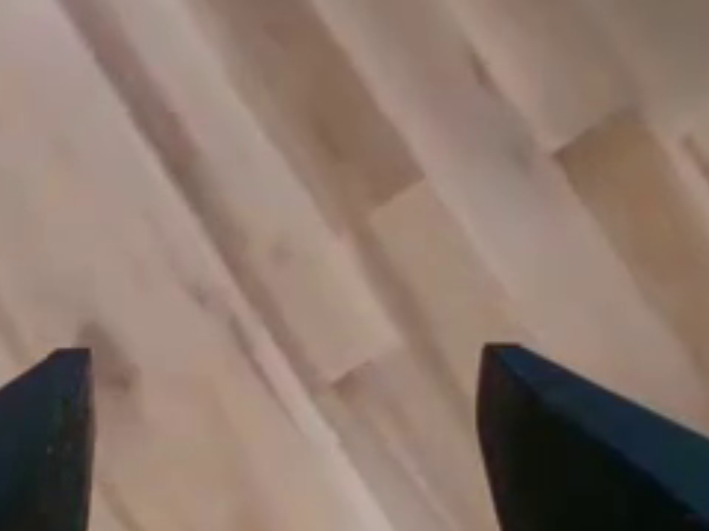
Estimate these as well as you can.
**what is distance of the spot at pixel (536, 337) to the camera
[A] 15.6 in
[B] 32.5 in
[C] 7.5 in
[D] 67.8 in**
[A] 15.6 in

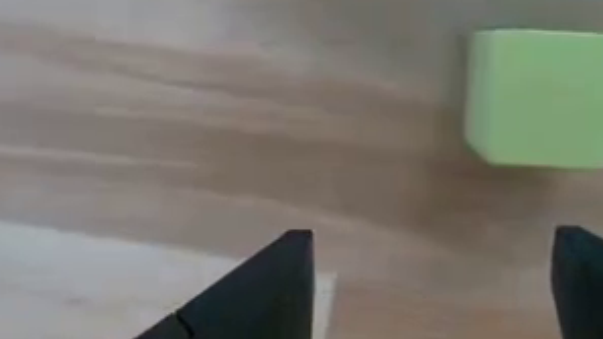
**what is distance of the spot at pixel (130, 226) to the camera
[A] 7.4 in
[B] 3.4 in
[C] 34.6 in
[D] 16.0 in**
[A] 7.4 in

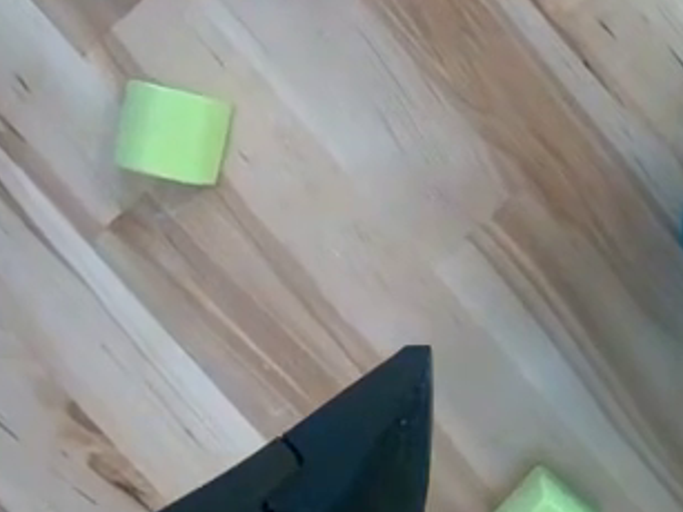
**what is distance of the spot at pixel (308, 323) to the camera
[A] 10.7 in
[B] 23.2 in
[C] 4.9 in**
[A] 10.7 in

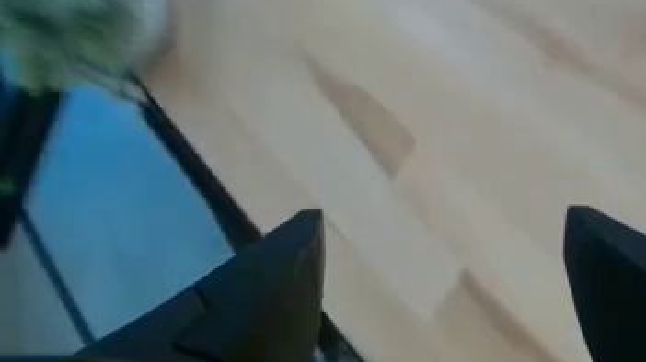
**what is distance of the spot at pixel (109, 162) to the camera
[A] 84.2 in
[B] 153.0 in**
[A] 84.2 in

